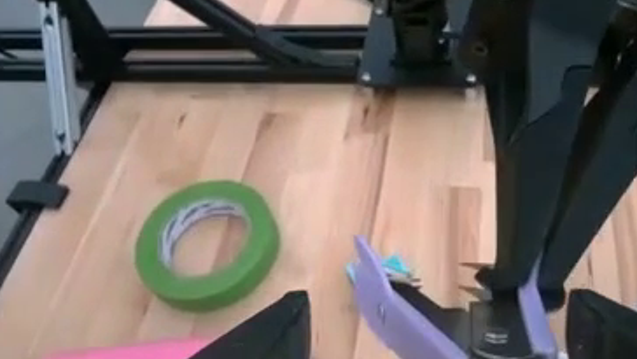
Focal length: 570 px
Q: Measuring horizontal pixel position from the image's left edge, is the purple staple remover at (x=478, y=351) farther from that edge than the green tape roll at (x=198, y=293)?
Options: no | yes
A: yes
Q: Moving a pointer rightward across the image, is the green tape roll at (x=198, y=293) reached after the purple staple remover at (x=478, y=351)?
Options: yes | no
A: no
